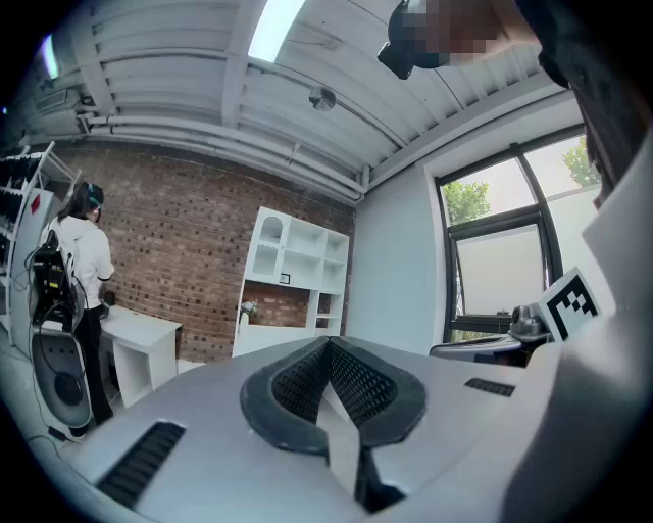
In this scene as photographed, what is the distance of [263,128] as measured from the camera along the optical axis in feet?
4.412

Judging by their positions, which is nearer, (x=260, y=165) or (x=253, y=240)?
(x=253, y=240)

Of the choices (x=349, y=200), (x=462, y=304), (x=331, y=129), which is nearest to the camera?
(x=462, y=304)

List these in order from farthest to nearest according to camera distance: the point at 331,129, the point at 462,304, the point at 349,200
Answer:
the point at 349,200
the point at 331,129
the point at 462,304

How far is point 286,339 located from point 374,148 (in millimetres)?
2279

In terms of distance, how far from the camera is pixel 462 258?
117.2 centimetres

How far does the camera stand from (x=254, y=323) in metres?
1.372

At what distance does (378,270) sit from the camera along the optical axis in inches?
65.46

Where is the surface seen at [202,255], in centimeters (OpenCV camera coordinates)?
(-117.8, -3.7, 121.0)

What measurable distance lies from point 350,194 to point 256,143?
3.941 feet

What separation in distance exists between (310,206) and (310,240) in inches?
18.15

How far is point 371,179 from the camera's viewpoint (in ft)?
5.935

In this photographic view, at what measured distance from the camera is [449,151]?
1077mm

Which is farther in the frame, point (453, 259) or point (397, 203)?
point (397, 203)

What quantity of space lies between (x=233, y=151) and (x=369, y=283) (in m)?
2.092

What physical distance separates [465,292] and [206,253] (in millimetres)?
2393

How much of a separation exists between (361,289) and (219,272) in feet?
5.044

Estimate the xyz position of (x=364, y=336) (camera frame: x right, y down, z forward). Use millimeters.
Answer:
(406, 861, 1602)

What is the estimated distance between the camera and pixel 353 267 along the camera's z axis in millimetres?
2021

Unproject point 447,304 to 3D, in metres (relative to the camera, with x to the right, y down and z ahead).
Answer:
(1.041, 0.396, 1.130)

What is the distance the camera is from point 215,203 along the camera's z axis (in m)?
1.308

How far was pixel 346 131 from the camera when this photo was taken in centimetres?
137.6

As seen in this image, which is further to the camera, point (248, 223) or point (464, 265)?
point (248, 223)
